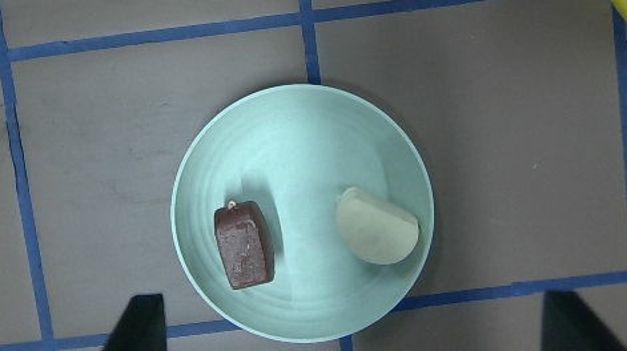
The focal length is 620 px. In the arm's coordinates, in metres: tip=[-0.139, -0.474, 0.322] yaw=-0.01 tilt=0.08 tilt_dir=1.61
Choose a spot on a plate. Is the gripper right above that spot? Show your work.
Plate: pixel (288, 148)
Going straight down, the gripper lands at: (323, 146)
Gap right in the picture ~ -0.027 m
Gap up in the picture ~ -0.001 m
Picture right, in the arm's axes = (cos(yaw), sin(yaw)) = (cos(-0.01), sin(-0.01)) = (1.000, -0.010)
Picture up, in the arm's axes = (-sin(yaw), cos(yaw)) = (0.010, 1.000)
Move = gap right * picture right + gap up * picture up = -0.027 * (1.000, -0.010) + (-0.001) * (0.010, 1.000) = (-0.027, -0.001) m
Goal = tip + move = (-0.139, -0.474) + (-0.027, -0.001) = (-0.166, -0.475) m
Distance to move = sqrt((-0.027)**2 + (-0.001)**2) = 0.027 m
Lined up (within 0.02 m)? 0.027 >= 0.02, so no
